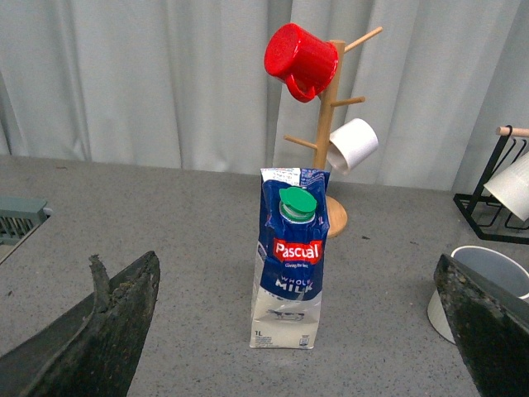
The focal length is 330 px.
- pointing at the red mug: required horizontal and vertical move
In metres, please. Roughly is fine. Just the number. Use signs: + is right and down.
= (+0.03, -0.02)
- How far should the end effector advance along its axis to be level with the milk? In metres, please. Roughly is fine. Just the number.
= 0.14
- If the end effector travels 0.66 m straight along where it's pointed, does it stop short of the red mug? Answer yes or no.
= no
